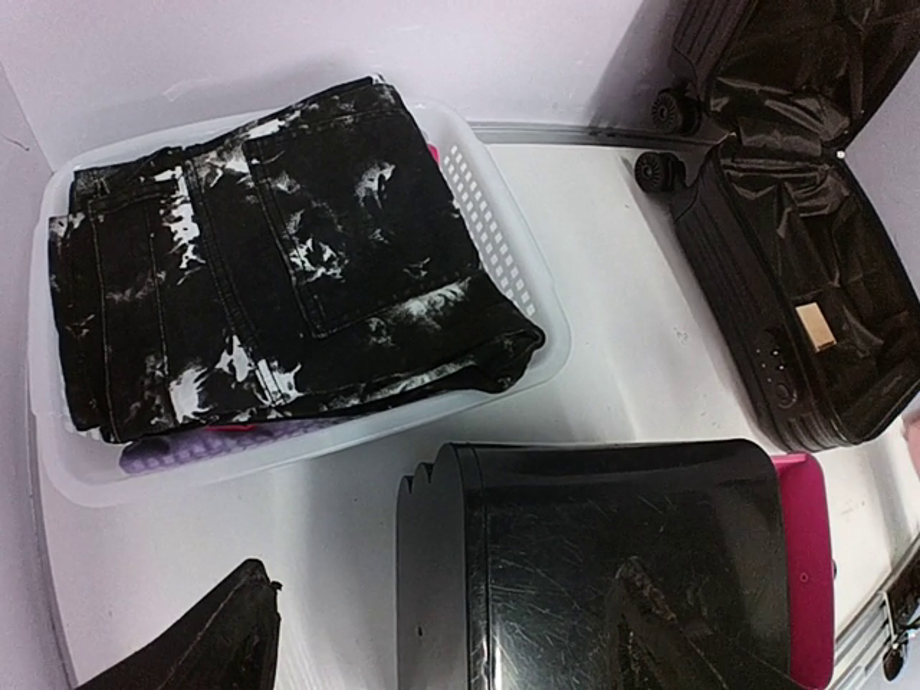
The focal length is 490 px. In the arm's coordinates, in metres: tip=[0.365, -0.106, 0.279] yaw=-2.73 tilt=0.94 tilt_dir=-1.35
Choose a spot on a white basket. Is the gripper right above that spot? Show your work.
White basket: pixel (81, 463)
Where the gripper would land: (354, 571)
Error right in the picture ≈ -0.174 m
Error up in the picture ≈ 0.040 m
Picture right, in the arm's axes = (cos(yaw), sin(yaw)) = (cos(-2.73), sin(-2.73)) = (-0.916, -0.400)
Picture up, in the arm's axes = (-sin(yaw), cos(yaw)) = (0.400, -0.916)
Move = error right * picture right + error up * picture up = -0.174 * (-0.916, -0.400) + 0.040 * (0.400, -0.916) = (0.175, 0.033) m
Target = tip + move = (0.365, -0.106) + (0.175, 0.033) = (0.540, -0.073) m
Length of the move = sqrt(0.175^2 + 0.033^2) = 0.178 m
Lined up (within 0.02 m)? 0.178 >= 0.02, so no
